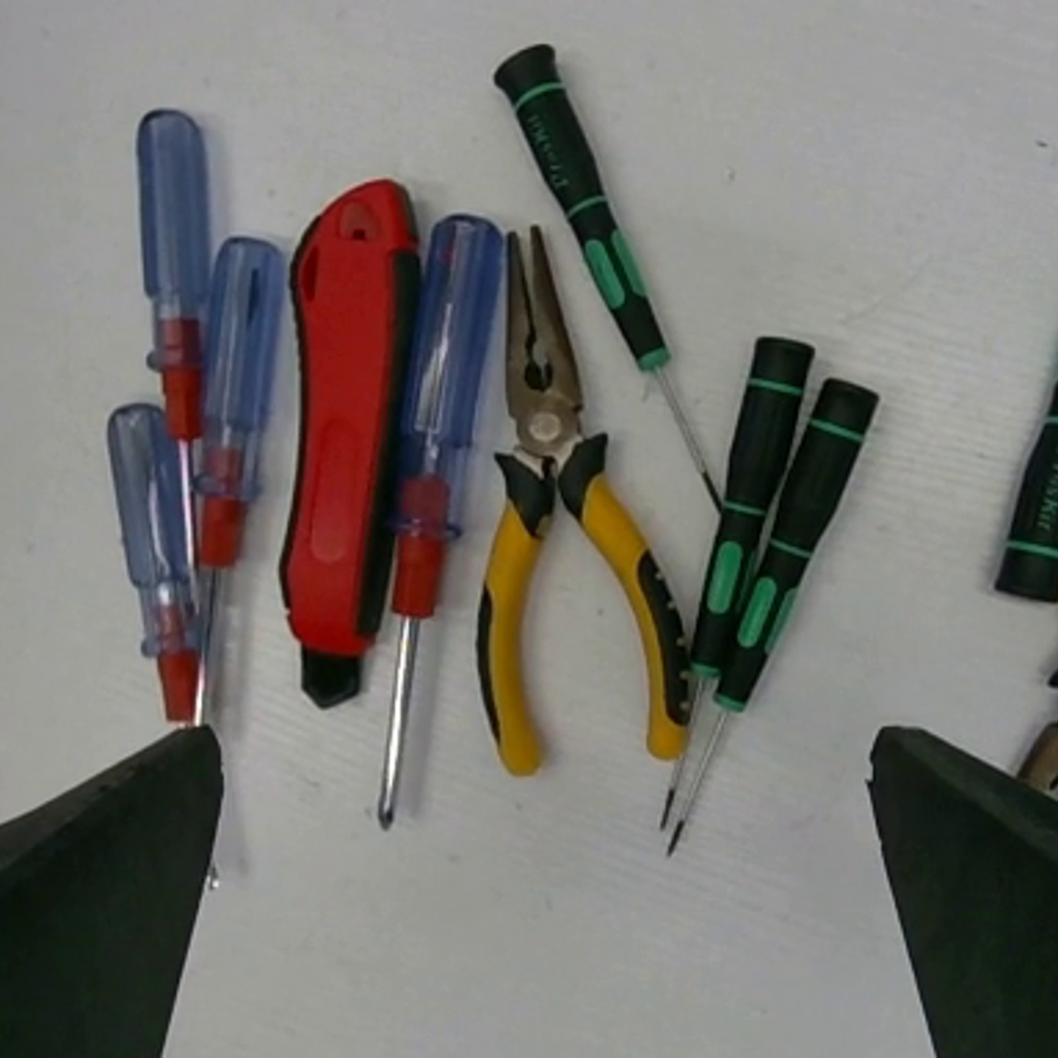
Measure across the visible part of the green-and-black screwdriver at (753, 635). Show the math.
Real size: about 14.4 cm
Endpoints: (669, 848), (854, 384)
Size in pixels = sqrt((854 - 669)^2 + (848 - 384)^2) = 500 px
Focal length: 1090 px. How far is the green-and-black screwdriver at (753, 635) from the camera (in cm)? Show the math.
Depth = focal length * real size / size in pixels = 1090 * 14.4 / 500 = 31.4 cm
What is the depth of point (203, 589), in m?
0.347
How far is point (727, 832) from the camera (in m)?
0.322
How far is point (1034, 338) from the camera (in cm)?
29.5
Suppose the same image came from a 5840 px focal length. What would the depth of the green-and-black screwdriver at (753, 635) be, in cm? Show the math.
Depth = focal length * real size / size in pixels = 5840 * 14.4 / 500 = 168.2 cm
